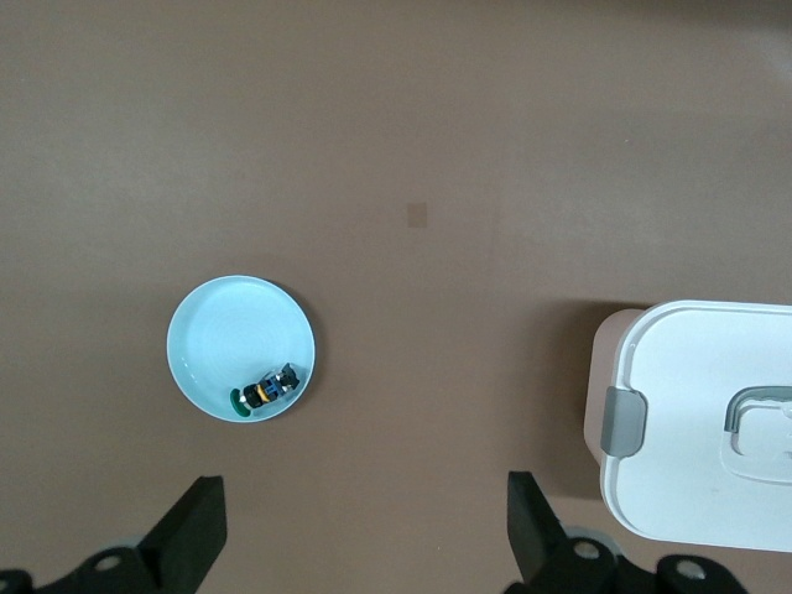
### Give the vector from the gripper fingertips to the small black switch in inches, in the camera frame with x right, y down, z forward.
(-5.9, 1.8, 16.2)

